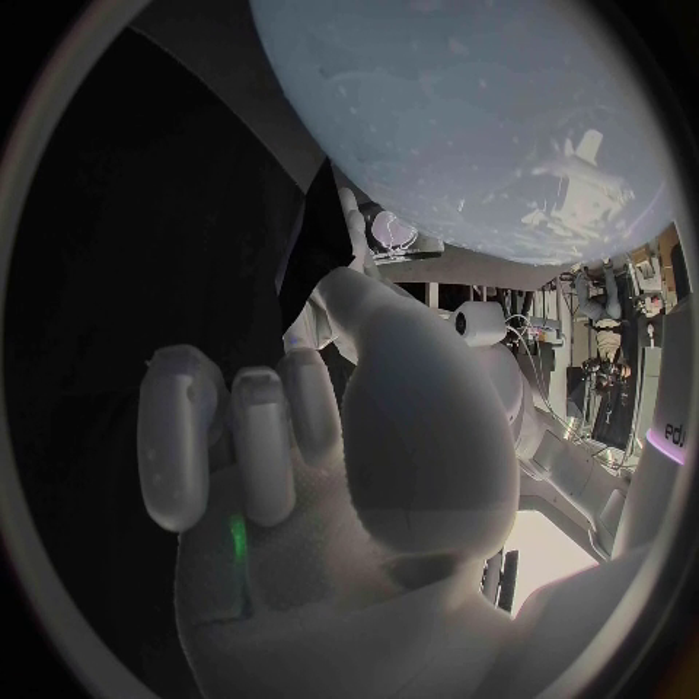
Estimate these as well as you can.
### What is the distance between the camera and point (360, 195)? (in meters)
0.266 m.

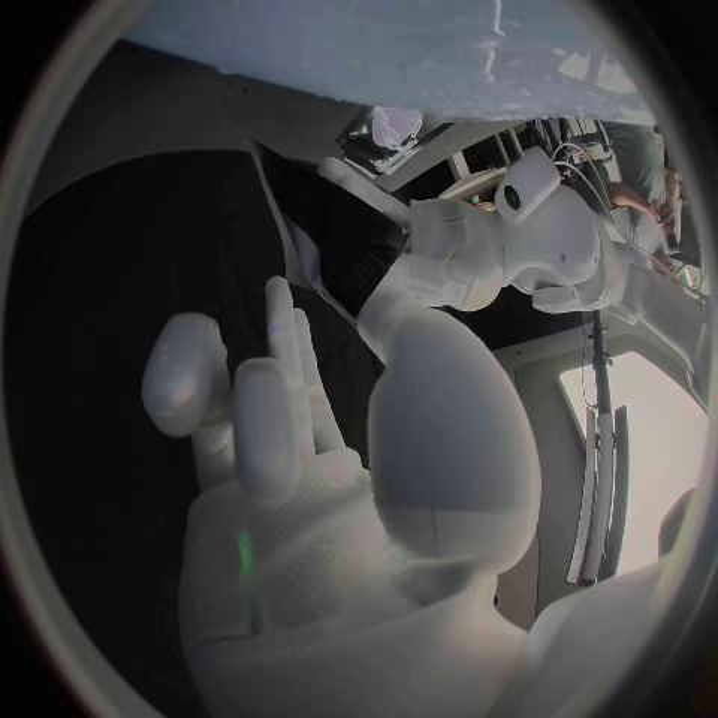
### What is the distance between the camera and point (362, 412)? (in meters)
0.820 m.

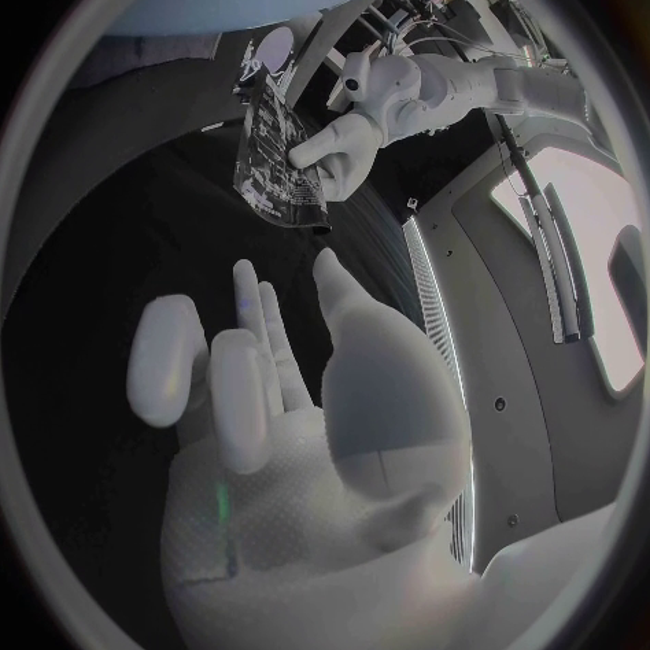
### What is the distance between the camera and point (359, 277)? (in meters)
1.101 m.

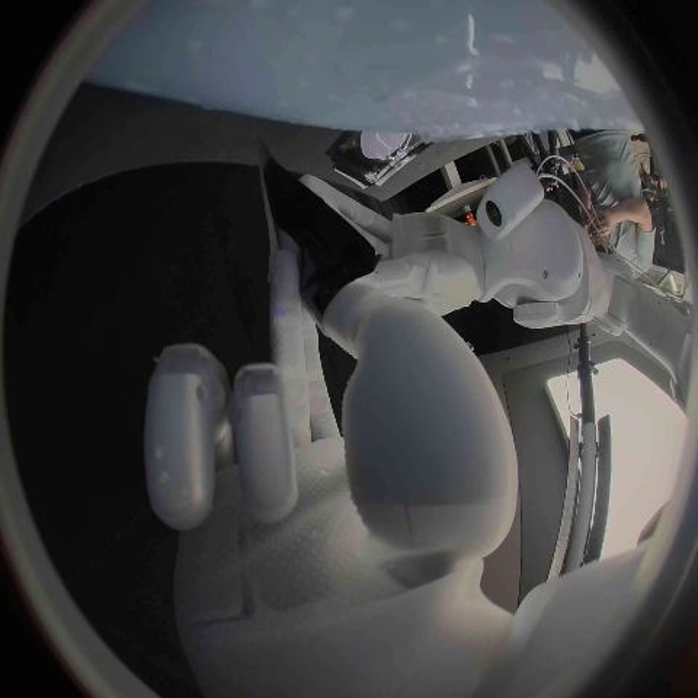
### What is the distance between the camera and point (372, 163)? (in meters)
0.283 m.

